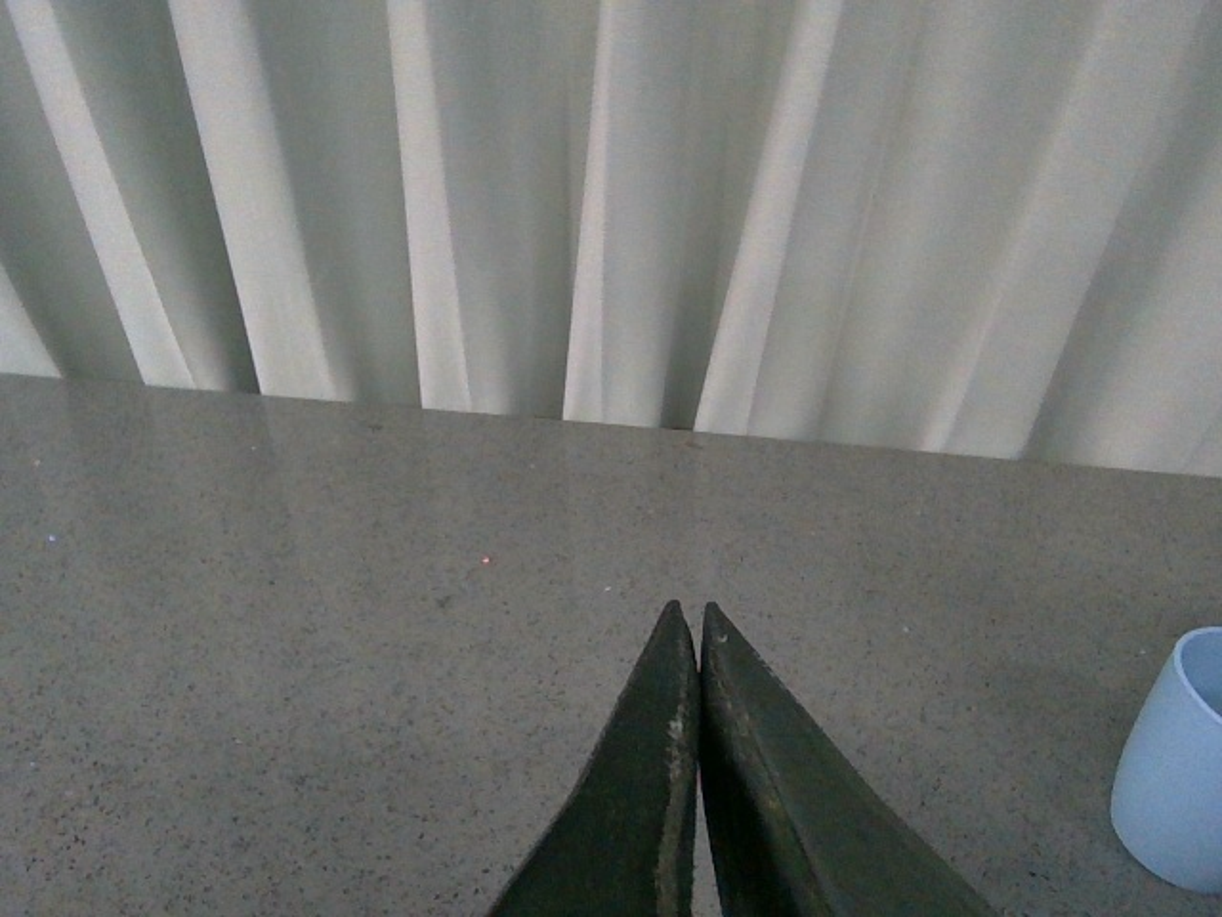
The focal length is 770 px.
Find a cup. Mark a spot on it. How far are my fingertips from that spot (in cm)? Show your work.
Where the fingertips would meet: pixel (677, 630), depth ≈ 10.2 cm
Cup: pixel (1182, 788), depth ≈ 31.8 cm
Ahead = object depth - fingertip depth = 31.8 - 10.2 = 21.6 cm
Right of the fingertips ≈ 23.2 cm
Down from the fingertips ≈ 11.3 cm
Straight-line distance = √(ahead² + right² + down²) = √(21.6² + 23.2² + 11.3²) = 33.7 cm
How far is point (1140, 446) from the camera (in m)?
0.630
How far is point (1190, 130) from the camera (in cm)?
50.0
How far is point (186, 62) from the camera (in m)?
0.545
